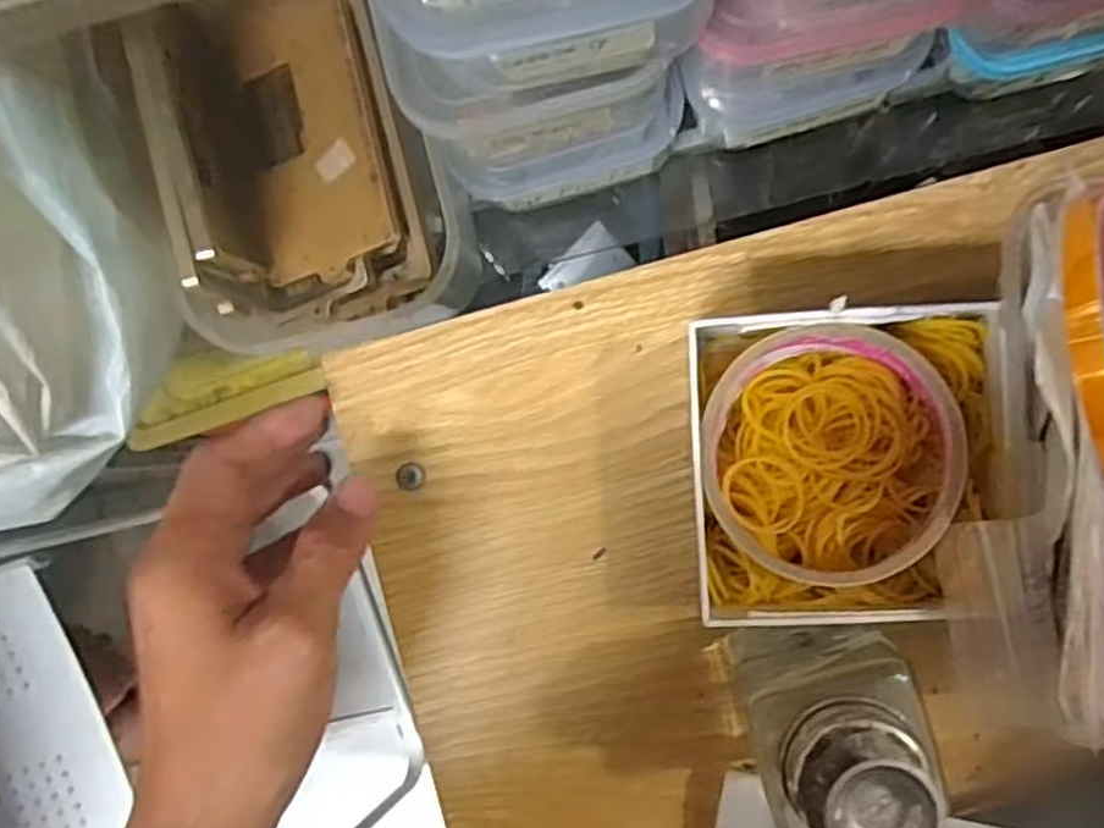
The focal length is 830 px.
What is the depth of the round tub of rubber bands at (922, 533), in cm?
28.4
